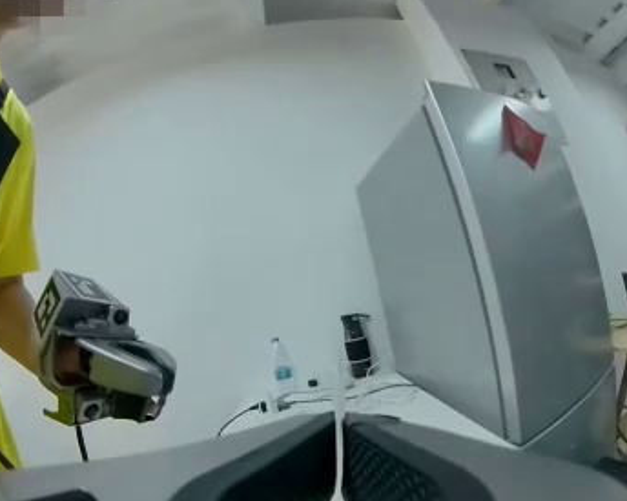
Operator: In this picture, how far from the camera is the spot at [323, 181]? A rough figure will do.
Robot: That's 122 centimeters.
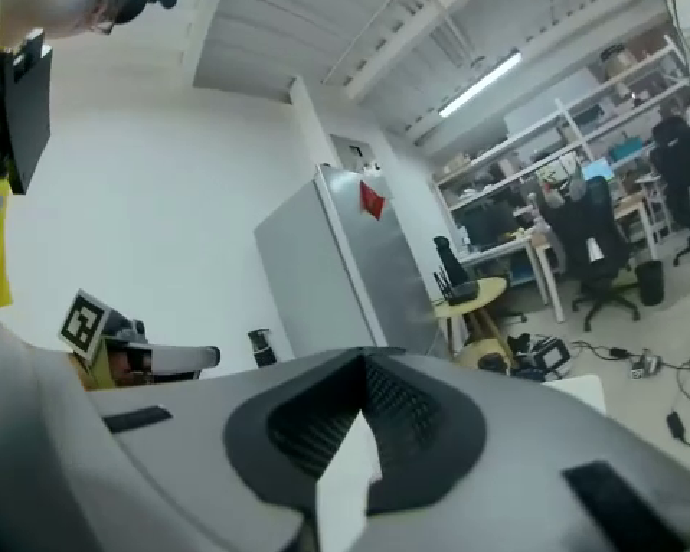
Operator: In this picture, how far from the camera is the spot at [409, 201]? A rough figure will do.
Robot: That's 191 centimeters.
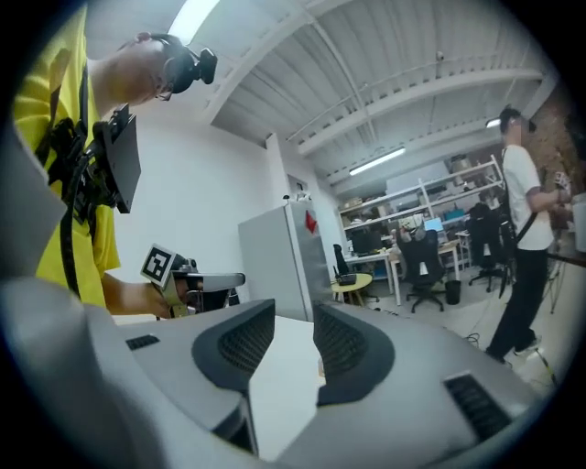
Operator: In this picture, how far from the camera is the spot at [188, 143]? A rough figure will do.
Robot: That's 104 centimeters.
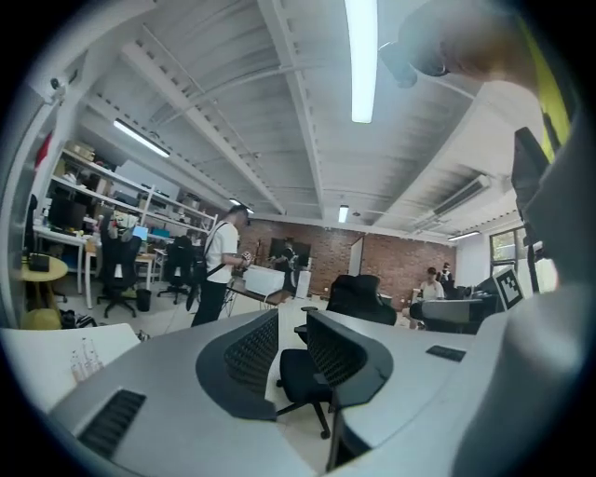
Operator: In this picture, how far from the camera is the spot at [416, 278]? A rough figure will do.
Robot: That's 366 centimeters.
